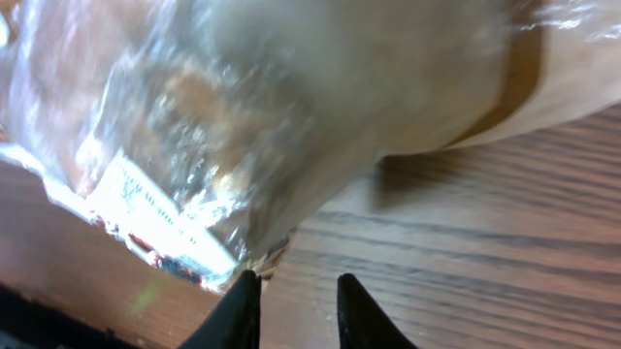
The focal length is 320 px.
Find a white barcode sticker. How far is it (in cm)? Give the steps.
Position in the image: (128, 199)
Edges: (103, 176), (216, 274)
Apparent span = sqrt((216 - 103)^2 + (274 - 176)^2) = 150 px
True span: about 4.0 cm
Depth = focal length * true span / apparent span = 320 * 4.0 / 150 = 8.5 cm
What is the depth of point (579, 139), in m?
0.08
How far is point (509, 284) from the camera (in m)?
0.11
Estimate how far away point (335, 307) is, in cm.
14.3
